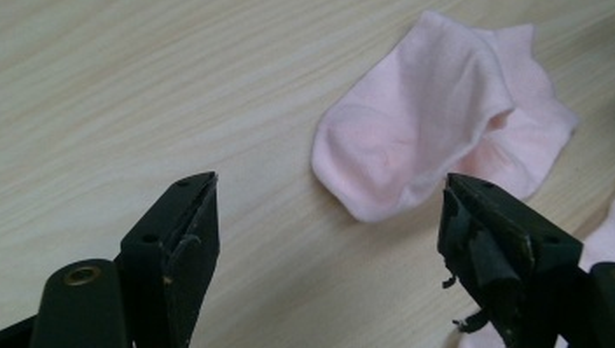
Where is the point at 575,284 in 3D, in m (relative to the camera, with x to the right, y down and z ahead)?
(0.049, 0.020, 0.069)

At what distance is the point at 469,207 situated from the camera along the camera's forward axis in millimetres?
90

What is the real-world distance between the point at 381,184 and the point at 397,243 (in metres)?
0.026

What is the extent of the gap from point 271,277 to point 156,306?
3.40 inches

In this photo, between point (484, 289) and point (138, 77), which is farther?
point (138, 77)

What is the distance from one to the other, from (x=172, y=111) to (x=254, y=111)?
38 mm

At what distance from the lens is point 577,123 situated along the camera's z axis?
18.8 cm

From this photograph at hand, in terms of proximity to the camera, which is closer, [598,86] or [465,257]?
[465,257]

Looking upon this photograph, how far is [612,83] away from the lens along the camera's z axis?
8.00 inches

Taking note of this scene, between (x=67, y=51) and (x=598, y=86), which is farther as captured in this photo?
(x=598, y=86)

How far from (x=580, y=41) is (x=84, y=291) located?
0.259 meters

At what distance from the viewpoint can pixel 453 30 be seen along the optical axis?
0.609 ft

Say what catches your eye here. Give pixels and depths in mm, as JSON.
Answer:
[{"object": "crumpled sock", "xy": [442, 119], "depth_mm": 173}]

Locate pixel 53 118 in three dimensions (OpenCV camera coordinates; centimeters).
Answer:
(-11.4, -2.5, 16.7)

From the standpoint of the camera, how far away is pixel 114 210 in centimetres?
15.4

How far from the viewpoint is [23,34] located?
0.598 ft

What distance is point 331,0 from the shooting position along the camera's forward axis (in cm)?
20.7

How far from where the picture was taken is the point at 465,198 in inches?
3.60
